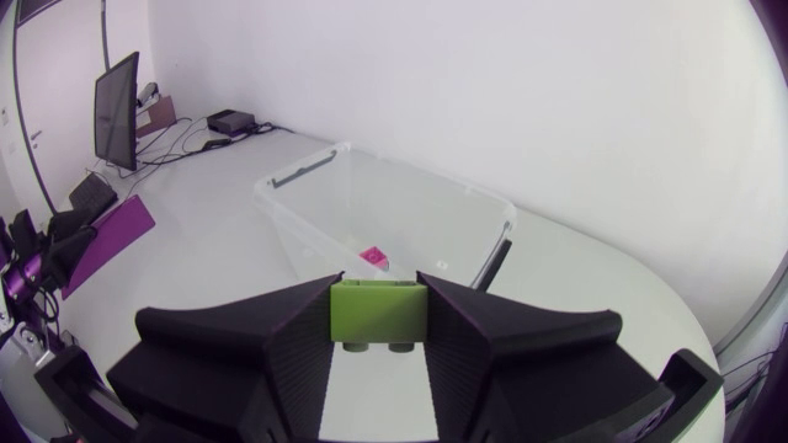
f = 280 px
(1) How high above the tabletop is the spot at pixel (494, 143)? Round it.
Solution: 0.13 metres.
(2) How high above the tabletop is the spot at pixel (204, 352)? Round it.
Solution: 0.31 metres.
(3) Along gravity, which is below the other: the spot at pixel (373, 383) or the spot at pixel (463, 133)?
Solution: The spot at pixel (373, 383).
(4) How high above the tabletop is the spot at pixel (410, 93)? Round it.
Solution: 0.20 metres.
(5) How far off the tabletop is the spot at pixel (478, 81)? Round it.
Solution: 0.26 metres.
